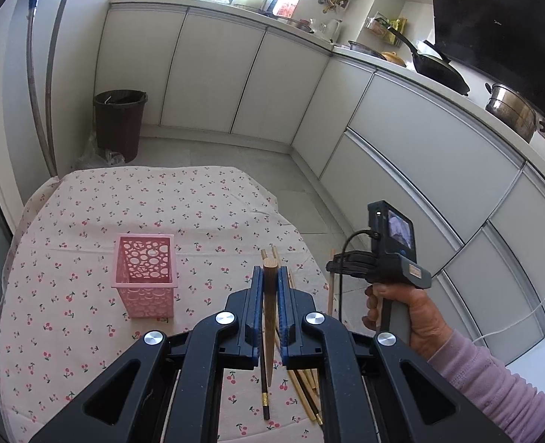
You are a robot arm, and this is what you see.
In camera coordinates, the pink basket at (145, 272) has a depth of 29.9 centimetres.
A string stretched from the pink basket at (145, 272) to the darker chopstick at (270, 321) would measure 26.0 centimetres.
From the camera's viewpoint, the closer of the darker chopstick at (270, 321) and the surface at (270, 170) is the darker chopstick at (270, 321).
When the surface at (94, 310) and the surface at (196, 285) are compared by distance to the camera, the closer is the surface at (94, 310).
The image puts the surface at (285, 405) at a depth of 24.3 centimetres.
